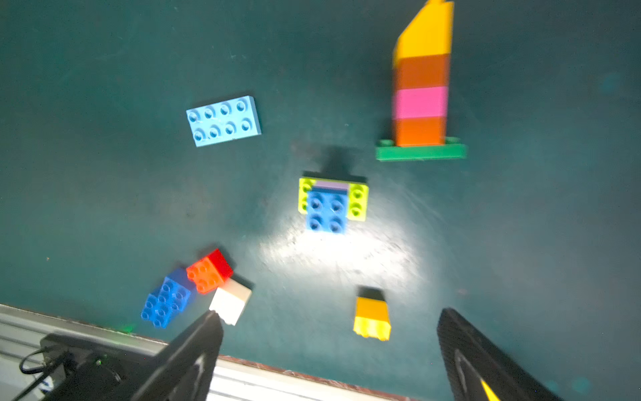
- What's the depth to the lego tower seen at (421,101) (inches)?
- Its depth is about 6.4 inches.
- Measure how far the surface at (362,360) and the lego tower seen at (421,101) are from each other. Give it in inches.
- Close to 10.4 inches.
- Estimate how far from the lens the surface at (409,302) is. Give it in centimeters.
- Maybe 23.8 centimeters.
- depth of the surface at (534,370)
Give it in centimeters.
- About 23.7 centimeters.
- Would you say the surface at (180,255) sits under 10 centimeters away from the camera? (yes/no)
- No.
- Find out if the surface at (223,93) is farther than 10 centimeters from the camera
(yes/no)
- Yes.
